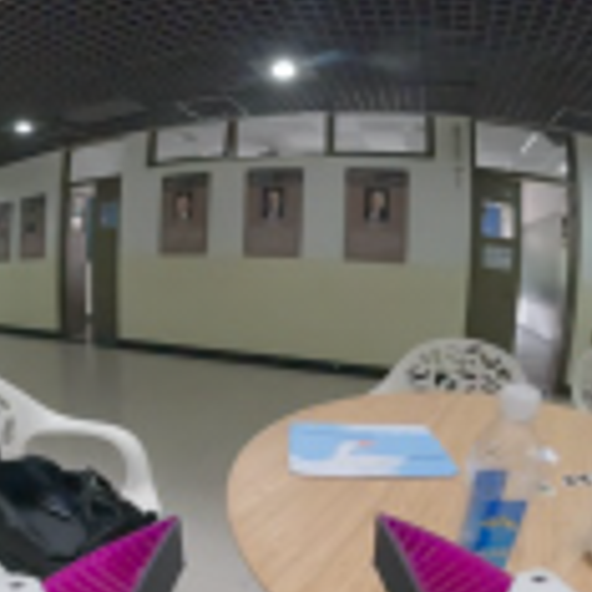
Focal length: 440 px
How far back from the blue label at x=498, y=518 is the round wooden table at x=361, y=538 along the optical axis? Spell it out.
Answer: Fourteen centimetres.
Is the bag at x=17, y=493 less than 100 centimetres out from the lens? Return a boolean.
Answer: True
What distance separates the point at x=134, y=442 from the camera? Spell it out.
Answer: One hundred two centimetres.
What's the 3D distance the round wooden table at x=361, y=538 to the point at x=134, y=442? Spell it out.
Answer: Seventy-six centimetres.
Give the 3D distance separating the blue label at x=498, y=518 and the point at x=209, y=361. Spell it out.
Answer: Four hundred thirty-nine centimetres.
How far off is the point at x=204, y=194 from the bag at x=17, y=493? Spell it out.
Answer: Four hundred nine centimetres.
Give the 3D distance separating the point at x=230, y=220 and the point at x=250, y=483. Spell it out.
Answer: Four hundred ten centimetres.
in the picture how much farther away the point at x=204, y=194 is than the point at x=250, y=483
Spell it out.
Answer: Three hundred ninety-five centimetres.
